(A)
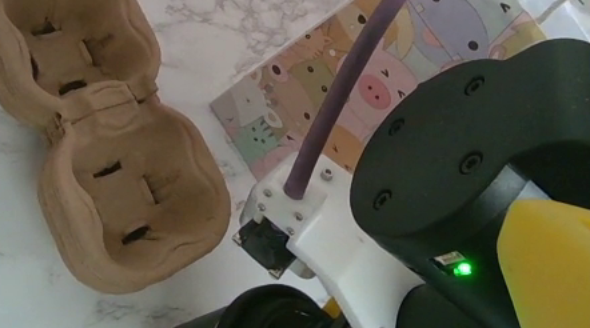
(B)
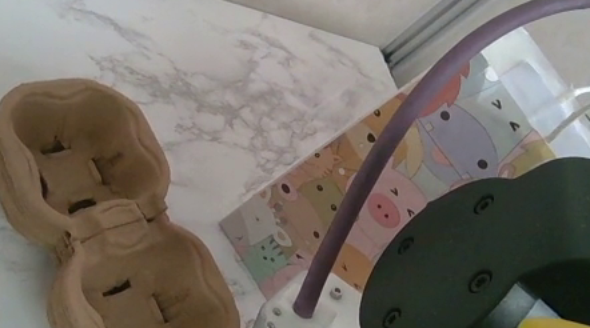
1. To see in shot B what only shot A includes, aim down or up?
Down.
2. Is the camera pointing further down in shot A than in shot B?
Yes.
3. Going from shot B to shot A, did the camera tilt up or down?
Down.
